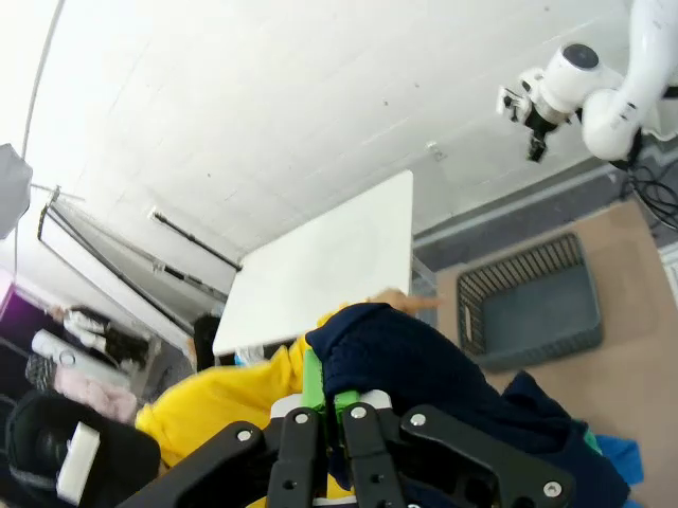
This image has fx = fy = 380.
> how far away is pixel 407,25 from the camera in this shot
1.38 m
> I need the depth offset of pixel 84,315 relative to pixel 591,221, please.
4.43 m
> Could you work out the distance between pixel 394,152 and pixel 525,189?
0.79 m
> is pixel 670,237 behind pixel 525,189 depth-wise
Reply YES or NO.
NO
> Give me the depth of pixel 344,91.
1.70 m
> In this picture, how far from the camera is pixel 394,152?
1.97 m
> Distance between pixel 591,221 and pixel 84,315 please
6.58 m
